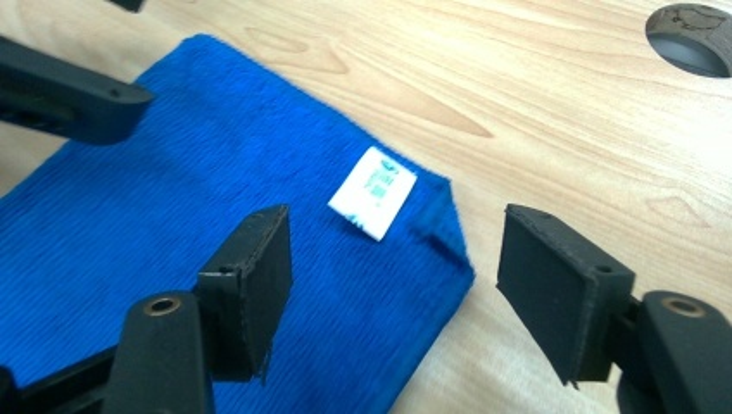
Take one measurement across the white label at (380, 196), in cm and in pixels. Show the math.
Actual size ≈ 2.0 cm
Endpoints: (349, 175), (399, 209)
Apparent size = sqrt((399 - 349)^2 + (209 - 175)^2) = 60 px
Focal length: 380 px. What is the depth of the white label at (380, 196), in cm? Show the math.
Depth = focal length * actual size / apparent size = 380 * 2.0 / 60 = 12.7 cm
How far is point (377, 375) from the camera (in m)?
0.12
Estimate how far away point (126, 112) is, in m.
0.11
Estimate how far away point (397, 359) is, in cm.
11.8
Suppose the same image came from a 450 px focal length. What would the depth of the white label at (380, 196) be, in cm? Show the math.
Depth = focal length * actual size / apparent size = 450 * 2.0 / 60 = 15.0 cm
